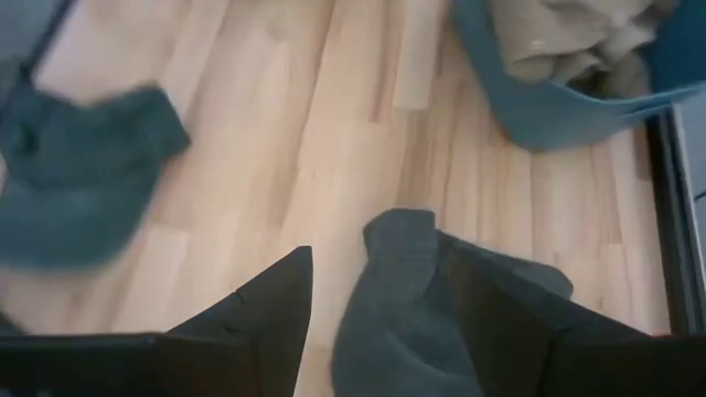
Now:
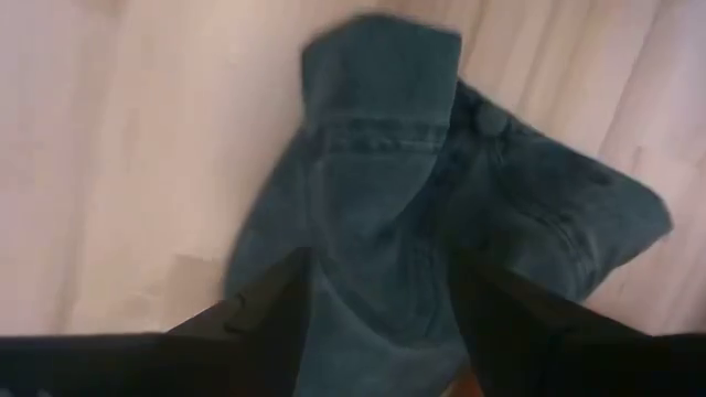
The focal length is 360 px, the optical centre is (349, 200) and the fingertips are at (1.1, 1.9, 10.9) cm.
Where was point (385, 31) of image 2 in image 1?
[400, 214]
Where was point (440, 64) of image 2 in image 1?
[426, 224]
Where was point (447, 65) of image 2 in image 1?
[430, 224]
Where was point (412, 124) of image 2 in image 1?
[418, 248]
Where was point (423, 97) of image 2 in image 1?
[421, 237]
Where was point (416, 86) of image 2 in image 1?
[417, 233]
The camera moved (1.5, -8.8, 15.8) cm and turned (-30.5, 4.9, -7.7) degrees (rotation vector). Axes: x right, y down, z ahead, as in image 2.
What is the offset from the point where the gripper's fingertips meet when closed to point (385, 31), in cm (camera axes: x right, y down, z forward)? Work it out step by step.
Match in image 1: (400, 214)
Lens distortion: small
With the camera's turn undone = (400, 214) rotated by (30.5, -4.9, 7.7) degrees = (384, 14)
Shift in y = 14 - 31 = -17 px
Pixels from centre = 14 - 200 = -186 px
Depth = (focal length · move down - pixels from centre · move ahead) / shift = (360 · (-8.8) - (-186) · 15.8) / (-17) = (-3168 - (-2938.8)) / (-17) = -229.2 / (-17) = 13.5 cm
Right of the camera = (x - centre x) · depth / focal length = (385 - 349) · 13.5 / 360 = 1.4 cm
Down from the camera = (y - centre y) · depth / focal length = (31 - 200) · 13.5 / 360 = -6.3 cm
From the fingertips = (right, down, depth) - fingertips = (1.4, -6.3, 13.5) - (1.1, 1.9, 10.9) = (0.3, -8.2, 2.6) cm
If I closed now, would that point be between the fingertips? no
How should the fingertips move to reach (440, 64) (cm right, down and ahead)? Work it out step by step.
Match in image 1: (426, 224)
Lens distortion: small
With the camera's turn undone = (426, 224) rotated by (30.5, -4.9, 7.7) degrees = (410, 30)
Shift in y = 30 - 64 = -34 px
Pixels from centre = 30 - 200 = -170 px
Depth = (focal length · move down - pixels from centre · move ahead) / shift = (360 · (-8.8) - (-170) · 15.8) / (-34) = (-3168 - (-2686)) / (-34) = -482 / (-34) = 14.2 cm
Right of the camera = (x - centre x) · depth / focal length = (440 - 349) · 14.2 / 360 = 3.6 cm
Down from the camera = (y - centre y) · depth / focal length = (64 - 200) · 14.2 / 360 = -5.4 cm
From the fingertips = (right, down, depth) - fingertips = (3.6, -5.4, 14.2) - (1.1, 1.9, 10.9) = (2.5, -7.3, 3.3) cm
If I closed now, would that point be between the fingertips? no
